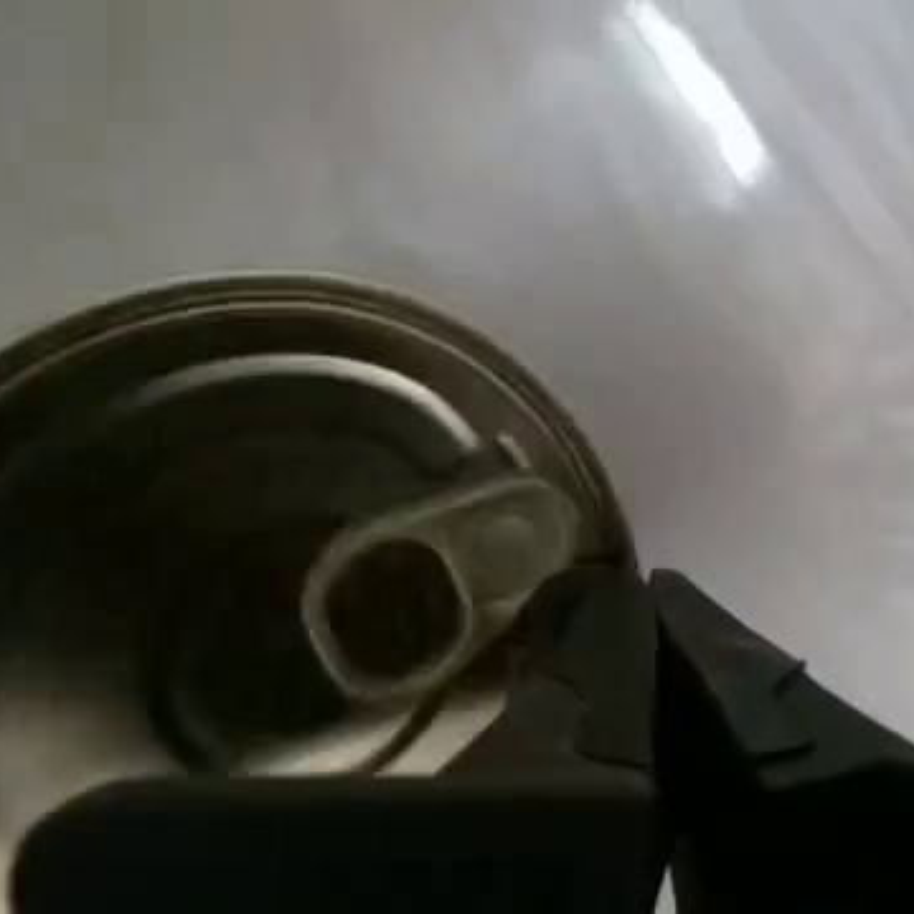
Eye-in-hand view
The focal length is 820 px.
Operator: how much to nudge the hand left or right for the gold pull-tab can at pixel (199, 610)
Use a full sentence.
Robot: Laterally, the gold pull-tab can at pixel (199, 610) lies away from the gripper tips by 0.063 metres to the left.
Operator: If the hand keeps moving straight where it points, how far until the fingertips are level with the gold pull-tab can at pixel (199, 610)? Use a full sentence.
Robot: The approach depth from the fingertips to the gold pull-tab can at pixel (199, 610) is about 0.006 metres.
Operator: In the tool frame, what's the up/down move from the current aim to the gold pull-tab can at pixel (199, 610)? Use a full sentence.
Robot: The end-effector-frame vertical offset from the gripper line to the gold pull-tab can at pixel (199, 610) comes out to 0.005 metres down.
